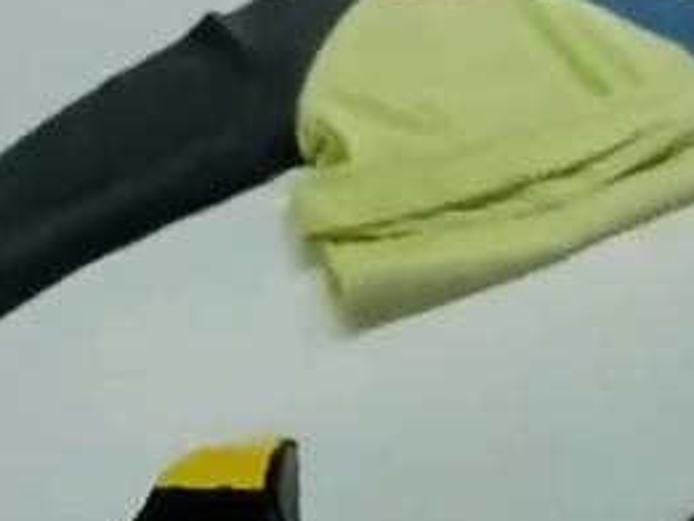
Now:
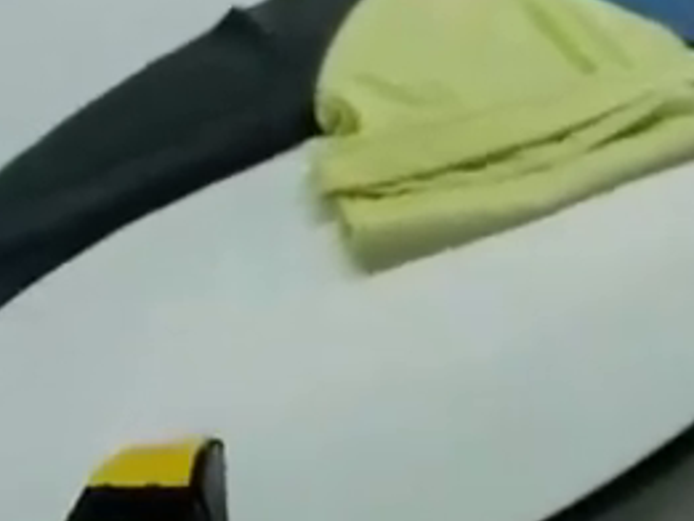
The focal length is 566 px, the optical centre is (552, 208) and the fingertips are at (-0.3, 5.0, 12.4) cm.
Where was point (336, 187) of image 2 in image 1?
[321, 227]
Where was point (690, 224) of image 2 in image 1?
out of view
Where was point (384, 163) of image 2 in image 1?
[375, 199]
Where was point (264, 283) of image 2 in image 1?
[237, 340]
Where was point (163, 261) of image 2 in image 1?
[128, 306]
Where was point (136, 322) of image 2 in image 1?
[95, 383]
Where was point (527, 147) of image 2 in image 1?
[536, 182]
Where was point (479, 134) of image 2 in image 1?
[482, 166]
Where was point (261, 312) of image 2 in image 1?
[235, 376]
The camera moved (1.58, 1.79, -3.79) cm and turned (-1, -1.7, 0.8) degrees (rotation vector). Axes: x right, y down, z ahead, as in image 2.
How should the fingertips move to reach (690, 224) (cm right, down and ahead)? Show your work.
Match in image 1: out of view, so can't triangulate
Depth: about 36.8 cm
Right of the camera = (x - centre x) * depth / focal length = (690 - 552) * 36.8 / 566 = 9.0 cm
Down from the camera = (y - centre y) * depth / focal length = (224 - 208) * 36.8 / 566 = 1.0 cm
Offset = (right, down, depth) - fingertips = (9.0, 1.0, 36.8) - (-0.3, 5.0, 12.4) = (9.3, -4.0, 24.4) cm
Between the fingers? no
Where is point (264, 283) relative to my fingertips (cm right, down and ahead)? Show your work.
Match in image 1: (237, 340)
Lens distortion: too large to triangulate
Depth: about 25.9 cm
Right of the camera: about -14.6 cm
Down from the camera: about 3.8 cm
Offset = (right, down, depth) - fingertips = (-14.6, 3.8, 25.9) - (-0.3, 5.0, 12.4) = (-14.3, -1.2, 13.5) cm
Between the fingers? no
